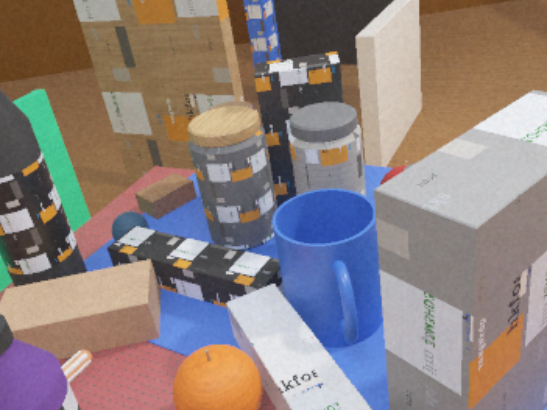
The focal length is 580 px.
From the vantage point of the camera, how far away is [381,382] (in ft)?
1.513

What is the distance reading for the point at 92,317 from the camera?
517mm

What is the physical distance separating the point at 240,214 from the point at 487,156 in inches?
12.97

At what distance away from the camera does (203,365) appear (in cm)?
42.1

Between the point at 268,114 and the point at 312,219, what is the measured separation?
0.147m

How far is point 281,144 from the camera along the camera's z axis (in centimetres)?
63.7

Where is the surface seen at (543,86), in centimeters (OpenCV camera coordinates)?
(110.3, -48.5, 238.8)

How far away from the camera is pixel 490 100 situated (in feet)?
7.705

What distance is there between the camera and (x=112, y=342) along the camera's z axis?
1.754 feet

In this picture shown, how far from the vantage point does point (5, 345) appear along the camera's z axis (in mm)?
341

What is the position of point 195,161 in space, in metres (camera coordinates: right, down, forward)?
(-0.081, -0.045, 0.599)

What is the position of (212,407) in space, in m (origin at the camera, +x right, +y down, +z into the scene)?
(-0.043, 0.141, 0.406)

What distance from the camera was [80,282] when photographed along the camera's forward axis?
1.835 ft

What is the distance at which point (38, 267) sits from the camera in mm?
591
